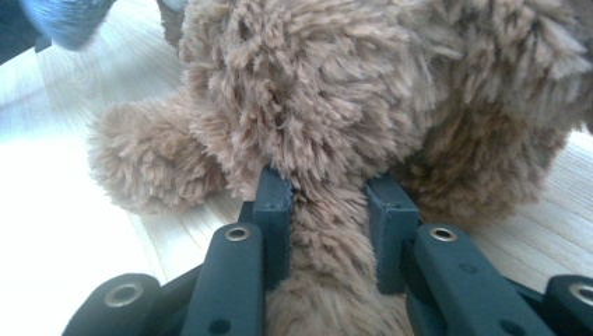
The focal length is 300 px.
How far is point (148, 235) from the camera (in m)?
0.17
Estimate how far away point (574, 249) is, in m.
0.11
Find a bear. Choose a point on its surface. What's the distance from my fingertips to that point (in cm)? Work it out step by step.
Where the fingertips would meet: pixel (319, 191), depth ≈ 11.2 cm
Bear: pixel (329, 237), depth ≈ 8.3 cm
Ahead = object depth - fingertip depth = 8.3 - 11.2 = -2.9 cm
Right of the fingertips ≈ 0.0 cm
Down from the fingertips ≈ 1.1 cm
Straight-line distance = √(ahead² + right² + down²) = √((-2.9)² + 0.0² + 1.1²) = 3.1 cm
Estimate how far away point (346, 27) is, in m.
0.08
